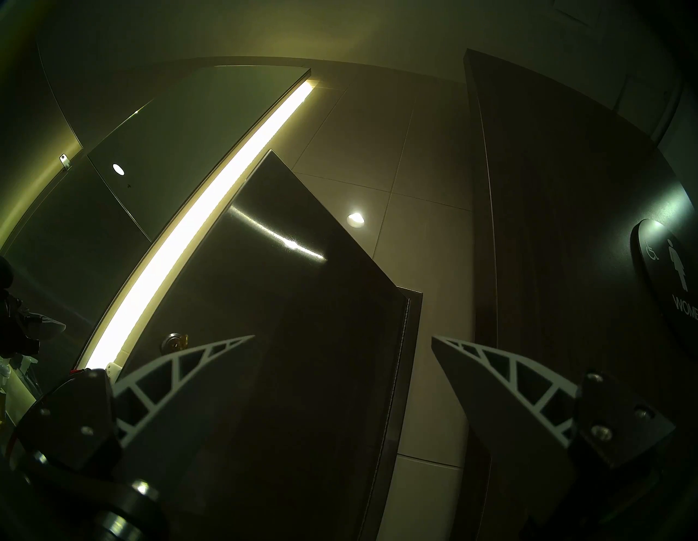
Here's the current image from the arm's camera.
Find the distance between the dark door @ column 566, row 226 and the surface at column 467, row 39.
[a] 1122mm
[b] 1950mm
[a] 1122mm
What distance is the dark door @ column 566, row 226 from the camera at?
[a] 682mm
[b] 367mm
[b] 367mm
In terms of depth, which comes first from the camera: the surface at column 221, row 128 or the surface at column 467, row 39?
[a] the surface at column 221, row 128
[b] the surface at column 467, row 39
[a] the surface at column 221, row 128
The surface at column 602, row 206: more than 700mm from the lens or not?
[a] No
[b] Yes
[a] No
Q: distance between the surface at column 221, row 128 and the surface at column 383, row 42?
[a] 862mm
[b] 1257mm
[a] 862mm
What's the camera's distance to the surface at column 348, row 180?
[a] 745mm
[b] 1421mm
[a] 745mm
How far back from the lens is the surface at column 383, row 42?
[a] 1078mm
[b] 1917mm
[a] 1078mm
